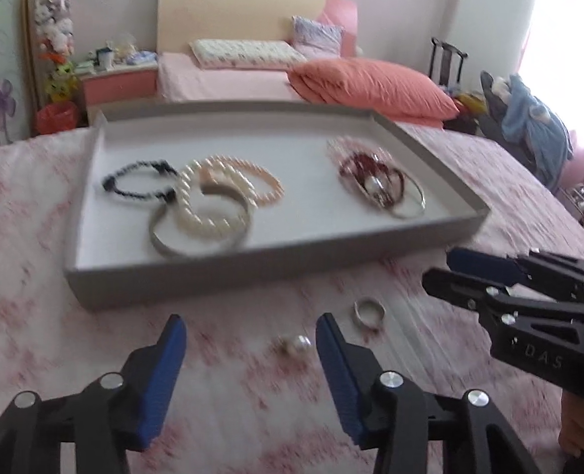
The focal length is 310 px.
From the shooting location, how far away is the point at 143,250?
17.4cm

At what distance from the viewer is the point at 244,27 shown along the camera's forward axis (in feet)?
5.687

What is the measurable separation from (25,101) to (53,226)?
1985 millimetres

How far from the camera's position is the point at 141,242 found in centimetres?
17.9

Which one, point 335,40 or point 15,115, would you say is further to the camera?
point 335,40

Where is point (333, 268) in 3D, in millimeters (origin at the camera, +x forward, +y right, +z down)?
(194, 27, 20)

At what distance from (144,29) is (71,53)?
50.3 centimetres

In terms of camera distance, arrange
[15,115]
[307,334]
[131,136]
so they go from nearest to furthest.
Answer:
[307,334], [131,136], [15,115]

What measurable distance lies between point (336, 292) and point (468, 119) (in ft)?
8.123

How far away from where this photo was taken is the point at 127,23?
4.637 ft

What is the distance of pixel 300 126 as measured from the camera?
0.336 meters

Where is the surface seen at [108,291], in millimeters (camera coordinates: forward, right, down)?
(130, -89, 27)

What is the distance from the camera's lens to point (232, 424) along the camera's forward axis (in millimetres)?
117

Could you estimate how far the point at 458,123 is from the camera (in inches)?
81.68

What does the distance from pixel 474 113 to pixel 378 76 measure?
51.15 inches

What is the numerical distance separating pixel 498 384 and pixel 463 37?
10.636 feet

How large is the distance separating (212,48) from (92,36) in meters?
0.833

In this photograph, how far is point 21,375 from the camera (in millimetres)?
98

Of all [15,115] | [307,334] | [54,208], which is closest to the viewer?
[307,334]

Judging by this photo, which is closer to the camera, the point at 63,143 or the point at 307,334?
the point at 307,334

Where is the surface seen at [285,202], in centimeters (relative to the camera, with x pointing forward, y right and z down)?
(23.7, -0.5, -2.6)

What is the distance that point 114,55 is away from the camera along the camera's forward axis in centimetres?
140.9
